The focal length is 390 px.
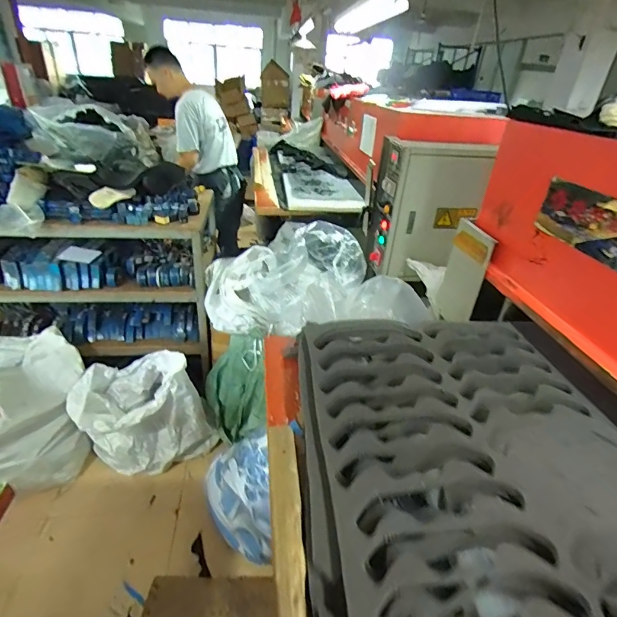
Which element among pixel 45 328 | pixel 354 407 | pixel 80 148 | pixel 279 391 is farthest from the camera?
pixel 80 148

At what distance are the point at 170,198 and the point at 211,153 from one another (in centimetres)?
70.7

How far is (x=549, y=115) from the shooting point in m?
0.815

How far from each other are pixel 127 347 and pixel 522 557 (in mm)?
1659

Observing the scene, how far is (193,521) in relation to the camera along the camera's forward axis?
1534 millimetres

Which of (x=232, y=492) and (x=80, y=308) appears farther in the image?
(x=80, y=308)

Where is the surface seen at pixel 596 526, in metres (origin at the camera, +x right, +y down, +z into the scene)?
(0.353, 0.267, 0.472)

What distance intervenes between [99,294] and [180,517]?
37.49 inches

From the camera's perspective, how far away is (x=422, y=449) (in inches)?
23.25

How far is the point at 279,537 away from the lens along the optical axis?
492 mm

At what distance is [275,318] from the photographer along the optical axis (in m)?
1.609

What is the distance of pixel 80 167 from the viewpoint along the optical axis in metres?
1.542

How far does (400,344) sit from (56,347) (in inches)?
55.83

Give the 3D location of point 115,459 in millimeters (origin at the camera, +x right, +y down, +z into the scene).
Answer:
(-815, 639, 1629)

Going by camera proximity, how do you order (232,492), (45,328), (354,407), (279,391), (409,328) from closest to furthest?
(354,407) < (279,391) < (409,328) < (232,492) < (45,328)

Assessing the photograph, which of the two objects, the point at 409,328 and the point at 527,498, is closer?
the point at 527,498

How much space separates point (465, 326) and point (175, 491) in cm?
140.1

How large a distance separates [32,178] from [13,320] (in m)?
0.732

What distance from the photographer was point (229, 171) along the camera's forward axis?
7.679ft

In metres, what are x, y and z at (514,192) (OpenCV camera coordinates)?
(0.479, -0.269, 0.897)

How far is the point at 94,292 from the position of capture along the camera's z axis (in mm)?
1525

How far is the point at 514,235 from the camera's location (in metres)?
0.888

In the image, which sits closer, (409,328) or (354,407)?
(354,407)
